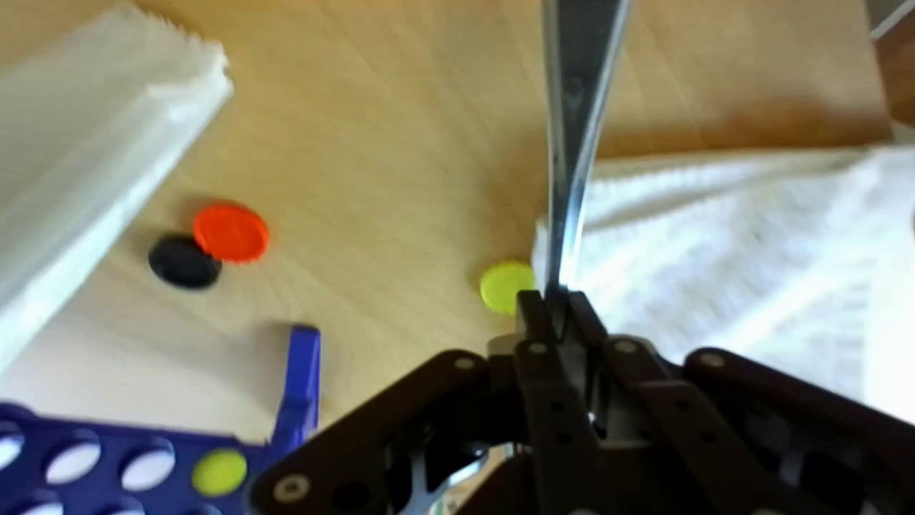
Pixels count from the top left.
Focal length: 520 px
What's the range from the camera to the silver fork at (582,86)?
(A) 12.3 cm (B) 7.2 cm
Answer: (A)
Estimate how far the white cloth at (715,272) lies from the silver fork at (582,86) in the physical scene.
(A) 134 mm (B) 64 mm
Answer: (A)
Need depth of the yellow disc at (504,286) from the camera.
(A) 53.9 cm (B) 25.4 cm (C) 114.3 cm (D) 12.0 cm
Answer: (B)
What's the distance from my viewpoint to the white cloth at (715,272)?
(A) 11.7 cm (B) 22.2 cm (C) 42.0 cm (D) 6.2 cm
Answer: (B)
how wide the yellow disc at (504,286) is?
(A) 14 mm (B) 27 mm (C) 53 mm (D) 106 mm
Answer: (B)
